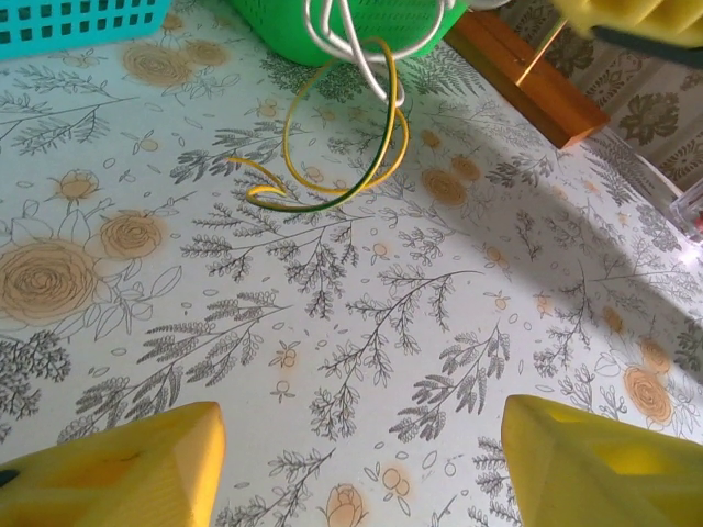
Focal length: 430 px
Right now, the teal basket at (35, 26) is 10.8 inches from the gripper tips.
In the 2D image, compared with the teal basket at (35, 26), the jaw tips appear lower.
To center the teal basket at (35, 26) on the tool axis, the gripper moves 6.9 inches to the left and 3.4 inches up.
